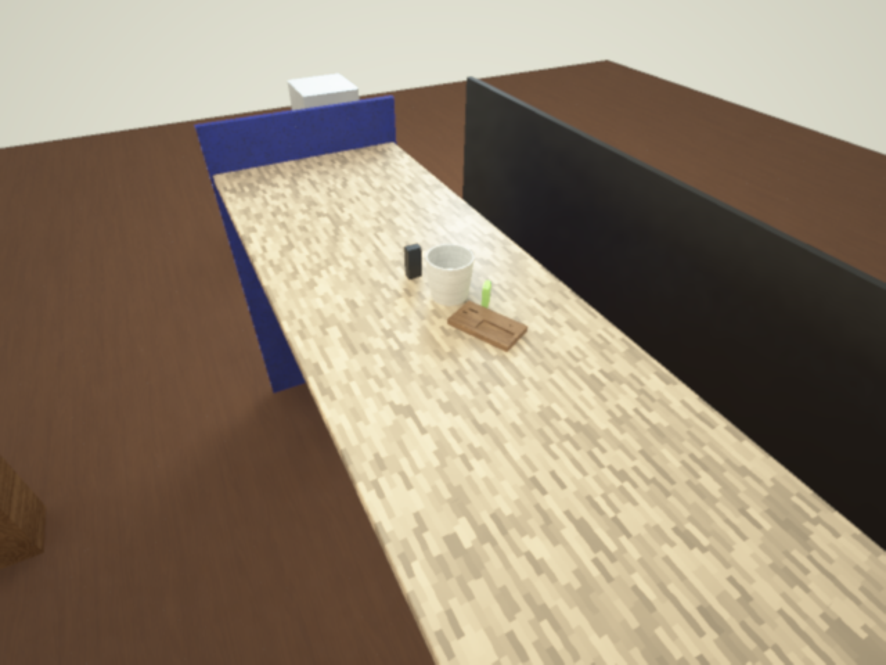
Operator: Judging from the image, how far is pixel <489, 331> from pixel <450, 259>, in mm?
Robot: 194
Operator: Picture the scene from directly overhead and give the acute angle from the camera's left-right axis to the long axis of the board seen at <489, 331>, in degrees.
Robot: 36
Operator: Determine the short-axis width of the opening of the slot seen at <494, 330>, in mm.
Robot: 31
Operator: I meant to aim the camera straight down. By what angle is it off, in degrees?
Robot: 49
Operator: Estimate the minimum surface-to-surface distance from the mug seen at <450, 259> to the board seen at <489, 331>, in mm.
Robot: 13
